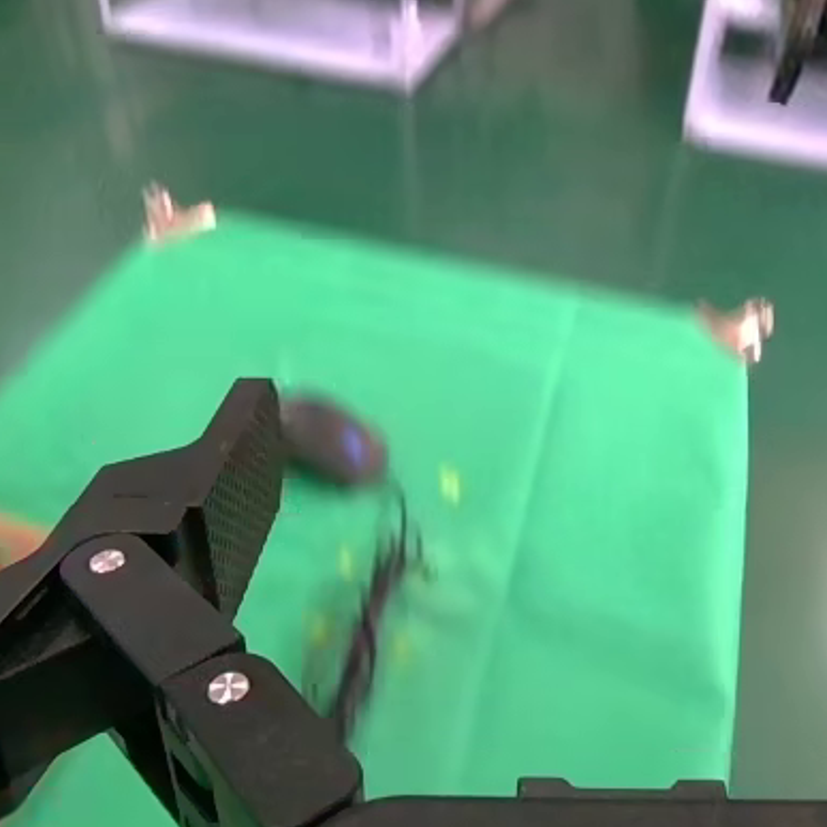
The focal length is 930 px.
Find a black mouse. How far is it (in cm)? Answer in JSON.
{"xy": [332, 443], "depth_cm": 64.7}
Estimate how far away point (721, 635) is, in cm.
59.2
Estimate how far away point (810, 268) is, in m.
2.195
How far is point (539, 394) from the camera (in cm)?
73.3
